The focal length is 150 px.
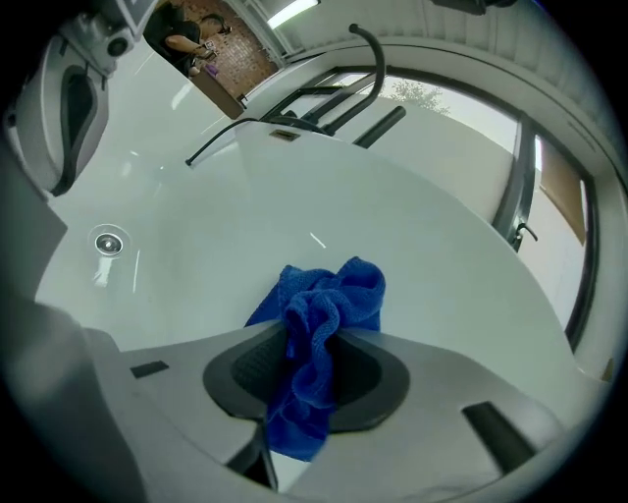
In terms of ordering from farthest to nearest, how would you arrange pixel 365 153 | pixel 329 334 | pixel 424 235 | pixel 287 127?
pixel 287 127, pixel 365 153, pixel 424 235, pixel 329 334

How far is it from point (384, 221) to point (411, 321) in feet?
0.305

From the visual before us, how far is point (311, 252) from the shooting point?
14.4 cm

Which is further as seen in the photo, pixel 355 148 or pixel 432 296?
pixel 355 148

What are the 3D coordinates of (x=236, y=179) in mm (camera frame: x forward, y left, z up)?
(244, 141, 132)

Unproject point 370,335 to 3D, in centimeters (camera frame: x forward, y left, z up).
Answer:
(7.5, -3.3, -4.9)

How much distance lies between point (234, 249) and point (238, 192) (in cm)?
10.9

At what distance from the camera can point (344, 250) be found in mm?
136

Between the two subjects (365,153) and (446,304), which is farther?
(365,153)

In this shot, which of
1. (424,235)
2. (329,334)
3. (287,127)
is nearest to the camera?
(329,334)

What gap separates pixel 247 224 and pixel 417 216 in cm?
19.9

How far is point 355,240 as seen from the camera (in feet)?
0.448

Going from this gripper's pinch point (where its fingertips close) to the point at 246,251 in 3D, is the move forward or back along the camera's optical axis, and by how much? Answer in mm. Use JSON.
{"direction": "forward", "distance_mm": 61}

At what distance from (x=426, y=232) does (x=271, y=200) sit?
0.606 ft

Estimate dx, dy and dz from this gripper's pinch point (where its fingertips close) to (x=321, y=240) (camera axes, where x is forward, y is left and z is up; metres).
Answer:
(0.040, -0.016, 0.063)

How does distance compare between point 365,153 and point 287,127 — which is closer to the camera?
point 365,153

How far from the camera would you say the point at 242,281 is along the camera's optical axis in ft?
0.505

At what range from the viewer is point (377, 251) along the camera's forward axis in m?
0.127

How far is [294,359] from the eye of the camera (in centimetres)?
9.1

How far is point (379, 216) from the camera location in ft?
0.456

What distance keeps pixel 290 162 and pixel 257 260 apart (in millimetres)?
165

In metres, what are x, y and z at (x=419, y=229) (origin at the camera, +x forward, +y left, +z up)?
(0.123, -0.102, 0.020)

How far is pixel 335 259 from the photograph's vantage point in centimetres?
13.5

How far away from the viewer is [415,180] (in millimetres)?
143

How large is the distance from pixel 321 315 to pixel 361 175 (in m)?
0.164

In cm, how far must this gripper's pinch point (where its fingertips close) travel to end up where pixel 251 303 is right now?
6.5

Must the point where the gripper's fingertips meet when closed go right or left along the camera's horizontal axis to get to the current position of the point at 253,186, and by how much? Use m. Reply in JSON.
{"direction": "left", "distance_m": 0.087}
